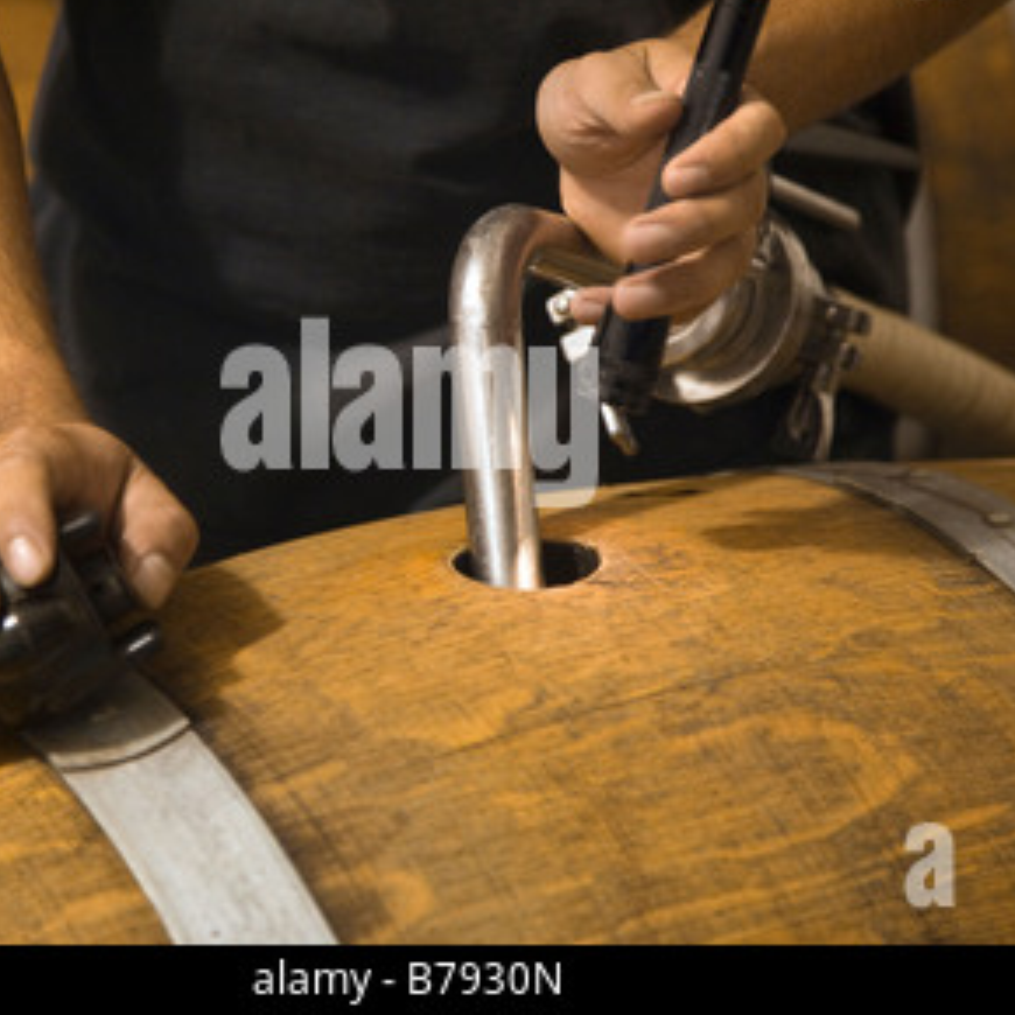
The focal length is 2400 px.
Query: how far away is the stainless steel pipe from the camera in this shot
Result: Approximately 802 mm
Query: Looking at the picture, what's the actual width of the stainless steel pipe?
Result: Approximately 22 mm
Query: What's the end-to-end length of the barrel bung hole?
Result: Approximately 52 mm
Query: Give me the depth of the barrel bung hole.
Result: Approximately 852 mm
